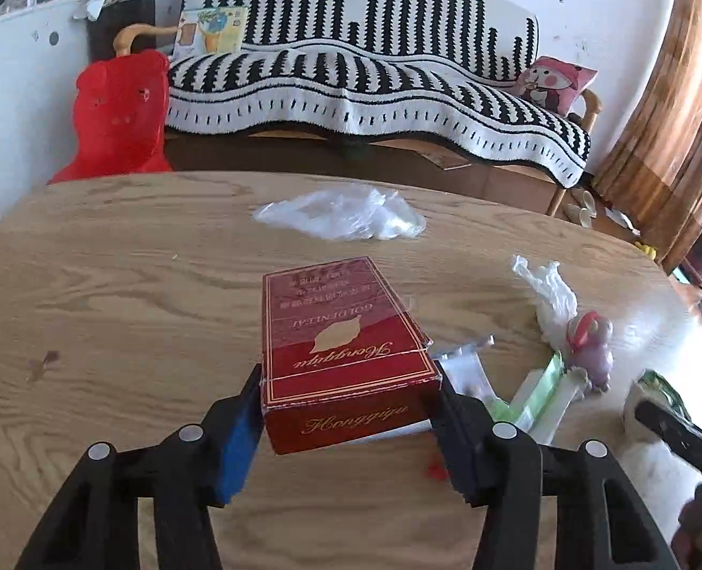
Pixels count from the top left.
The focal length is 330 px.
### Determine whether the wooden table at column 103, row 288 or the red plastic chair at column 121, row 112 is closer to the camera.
the wooden table

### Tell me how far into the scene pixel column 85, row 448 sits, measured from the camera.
14.4 cm

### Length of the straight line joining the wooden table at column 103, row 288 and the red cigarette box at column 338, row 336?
24.8 cm

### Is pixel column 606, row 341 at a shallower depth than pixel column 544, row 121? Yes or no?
yes

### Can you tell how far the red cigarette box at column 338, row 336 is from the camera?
11.7 cm

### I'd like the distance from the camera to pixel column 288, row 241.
30.5 cm

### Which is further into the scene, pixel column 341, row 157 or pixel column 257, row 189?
pixel column 341, row 157

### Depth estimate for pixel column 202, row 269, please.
26.6 cm

